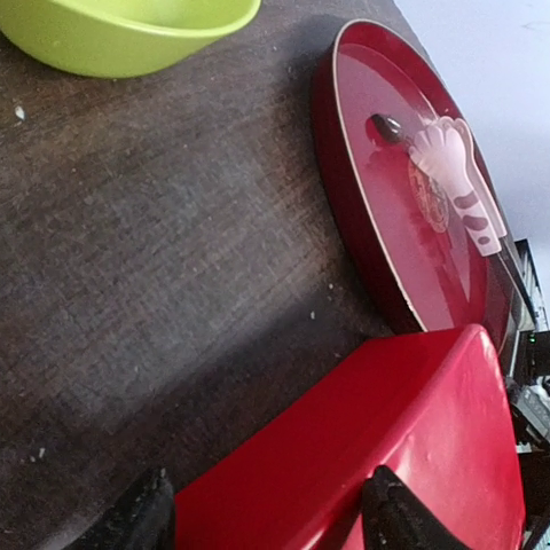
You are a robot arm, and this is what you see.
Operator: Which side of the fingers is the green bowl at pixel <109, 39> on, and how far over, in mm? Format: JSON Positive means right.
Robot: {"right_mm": -46}
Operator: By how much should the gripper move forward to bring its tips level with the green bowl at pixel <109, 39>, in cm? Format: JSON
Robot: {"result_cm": 4.6}
